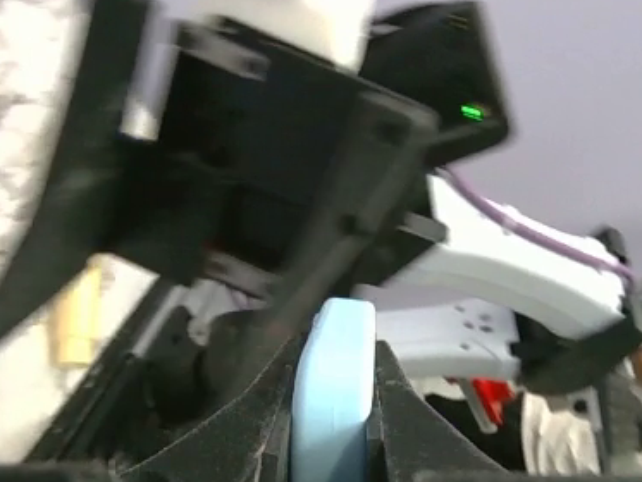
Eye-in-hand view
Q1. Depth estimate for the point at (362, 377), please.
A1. 0.104 m

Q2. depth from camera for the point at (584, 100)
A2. 0.694 m

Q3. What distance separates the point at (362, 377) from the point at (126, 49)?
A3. 0.158 m

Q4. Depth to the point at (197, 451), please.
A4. 0.085 m

